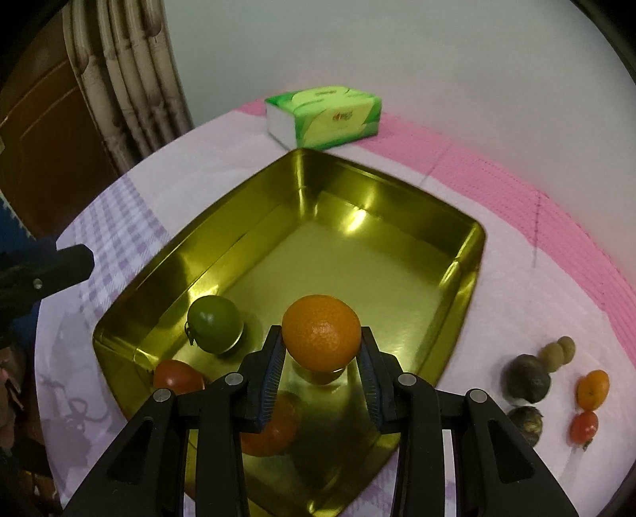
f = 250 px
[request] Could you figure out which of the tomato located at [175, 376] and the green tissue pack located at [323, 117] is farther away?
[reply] The green tissue pack, it's more distant.
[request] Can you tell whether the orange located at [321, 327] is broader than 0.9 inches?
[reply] yes
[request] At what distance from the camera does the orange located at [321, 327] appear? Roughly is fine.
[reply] Approximately 4 inches.
